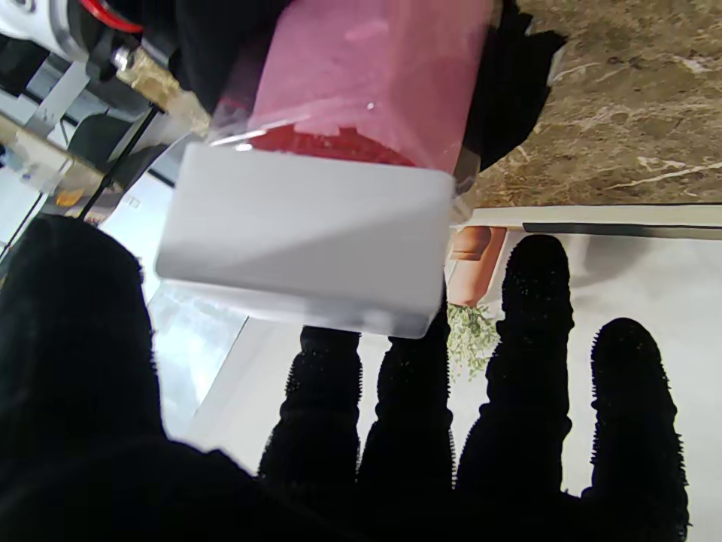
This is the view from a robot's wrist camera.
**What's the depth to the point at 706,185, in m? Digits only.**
0.43

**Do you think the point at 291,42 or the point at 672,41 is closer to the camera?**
point at 291,42

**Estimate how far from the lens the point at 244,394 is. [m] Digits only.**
1.04

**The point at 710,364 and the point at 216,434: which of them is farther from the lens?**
point at 216,434

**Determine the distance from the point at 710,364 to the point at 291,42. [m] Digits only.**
0.58

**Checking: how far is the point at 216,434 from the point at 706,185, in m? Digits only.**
1.08

